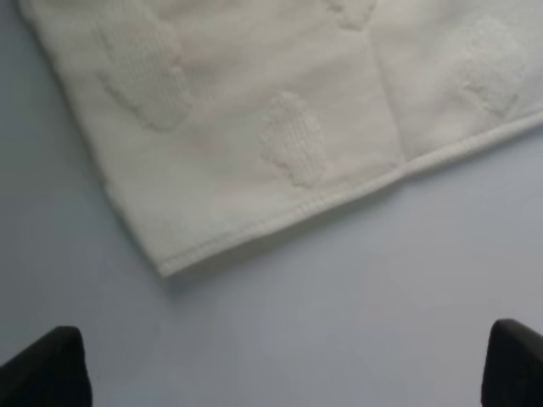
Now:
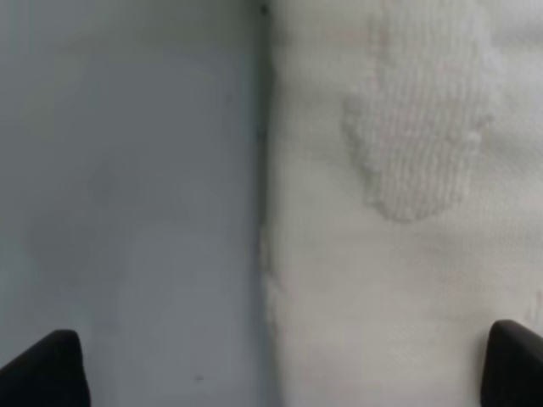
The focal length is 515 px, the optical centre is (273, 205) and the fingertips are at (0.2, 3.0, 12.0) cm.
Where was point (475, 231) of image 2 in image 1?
[209, 120]
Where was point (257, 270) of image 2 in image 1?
[101, 190]
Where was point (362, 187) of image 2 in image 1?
[136, 118]
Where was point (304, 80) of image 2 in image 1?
[73, 72]
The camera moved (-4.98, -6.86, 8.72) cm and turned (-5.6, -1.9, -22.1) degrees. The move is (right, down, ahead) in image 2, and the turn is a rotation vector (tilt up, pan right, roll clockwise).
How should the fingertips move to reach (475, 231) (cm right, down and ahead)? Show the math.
Same point in image 1: (209, 120)
Lens distortion: small
Corrected for the turn = (209, 120) rotated by (5.6, 1.9, 22.1) degrees = (272, 54)
Parallax in x = 272 − 475 = -203 px
Pixels from centre = 272 − 273 = -1 px
Depth = (focal length × move right − pixels from centre × move ahead) / parallax = (515 × (-4.98) − (-1) × 8.72) / (-203) = (-2564.7 − (-8.72)) / (-203) = -2555.98 / (-203) = 12.6 cm
Right of the camera = (x − centre x) × depth / focal length = (475 − 273) × 12.6 / 515 = 4.9 cm
Down from the camera = (y − centre y) × depth / focal length = (231 − 205) × 12.6 / 515 = 0.6 cm
Offset = (right, down, depth) − fingertips = (4.9, 0.6, 12.6) − (0.2, 3.0, 12.0) = (4.7, -2.4, 0.6) cm
Is that point where the fingertips would close? no
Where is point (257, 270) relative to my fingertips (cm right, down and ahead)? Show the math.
Same point in image 1: (101, 190)
Lens distortion: small
Corrected for the turn = (101, 190) rotated by (5.6, 1.9, 22.1) degrees = (145, 80)
Parallax in y = 80 − 270 = -190 px
Pixels from centre = 80 − 205 = -125 px
Depth = (focal length × move down − pixels from centre × move ahead) / parallax = (515 × (-6.86) − (-125) × 8.72) / (-190) = (-3532.9 − (-1090)) / (-190) = -2442.9 / (-190) = 12.9 cm
Right of the camera = (x − centre x) × depth / focal length = (257 − 273) × 12.9 / 515 = -0.4 cm
Down from the camera = (y − centre y) × depth / focal length = (270 − 205) × 12.9 / 515 = 1.6 cm
Offset = (right, down, depth) − fingertips = (-0.4, 1.6, 12.9) − (0.2, 3.0, 12.0) = (-0.6, -1.4, 0.9) cm
Is that point where the fingertips would close? maybe
